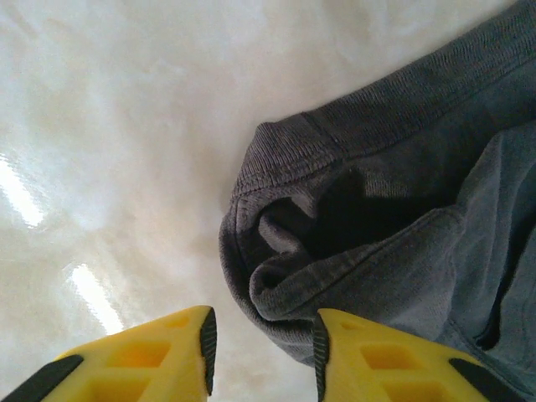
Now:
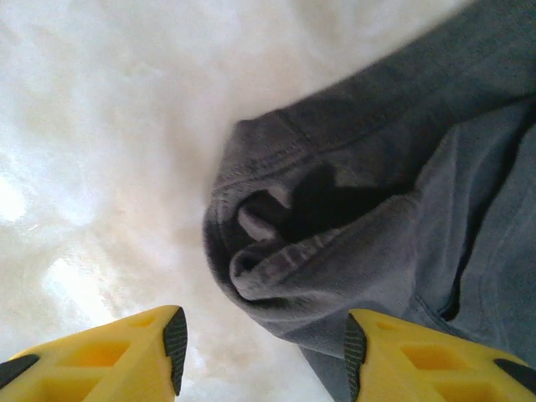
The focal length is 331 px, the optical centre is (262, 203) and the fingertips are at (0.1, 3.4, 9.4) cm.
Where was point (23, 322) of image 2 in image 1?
[28, 331]
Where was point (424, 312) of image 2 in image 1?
[458, 339]
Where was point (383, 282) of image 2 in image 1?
[419, 305]
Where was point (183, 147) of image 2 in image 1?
[202, 150]
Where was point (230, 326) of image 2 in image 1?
[246, 345]
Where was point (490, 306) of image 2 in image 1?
[534, 335]
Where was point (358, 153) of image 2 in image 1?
[391, 161]
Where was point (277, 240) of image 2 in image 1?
[301, 253]
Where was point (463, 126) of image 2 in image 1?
[508, 134]
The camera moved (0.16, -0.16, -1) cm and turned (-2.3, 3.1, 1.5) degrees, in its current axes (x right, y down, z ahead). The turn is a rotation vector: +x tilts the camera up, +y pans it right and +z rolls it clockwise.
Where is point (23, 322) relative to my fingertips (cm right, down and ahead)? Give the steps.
In image 1: (28, 331)
Lens distortion: small
Without the rotation = (28, 331) rotated by (2.3, -3.1, -1.5) degrees = (7, 327)
Parallax in x = 7 - 23 = -16 px
Pixels from centre = 7 - 262 = -255 px
Depth = (focal length × move right - pixels from centre × move ahead) / parallax = (331 × 0.16 - (-255) × (-1)) / (-16) = (52.96 - 255) / (-16) = -202.04 / (-16) = 12.6 cm
Right of the camera = (x - centre x) × depth / focal length = (23 - 262) × 12.6 / 331 = -9.1 cm
Down from the camera = (y - centre y) × depth / focal length = (322 - 203) × 12.6 / 331 = 4.5 cm
From the fingertips = (right, down, depth) - fingertips = (-9.1, 4.5, 12.6) - (0.1, 3.4, 9.4) = (-9.2, 1.1, 3.2) cm
If I closed now, would that point be between the fingertips? no
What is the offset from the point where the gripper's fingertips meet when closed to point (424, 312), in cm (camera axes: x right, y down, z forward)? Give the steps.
In image 1: (458, 339)
Lens distortion: small, but the point shifts too little to triangulate reliably
Depth ≈ 16.9 cm
Right of the camera = (x - centre x) × depth / focal length = (424 - 262) × 16.9 / 331 = 8.3 cm
Down from the camera = (y - centre y) × depth / focal length = (312 - 203) × 16.9 / 331 = 5.6 cm
From the fingertips = (right, down, depth) - fingertips = (8.3, 5.6, 16.9) - (0.1, 3.4, 9.4) = (8.2, 2.2, 7.5) cm
If I closed now, would that point be between the fingertips? no
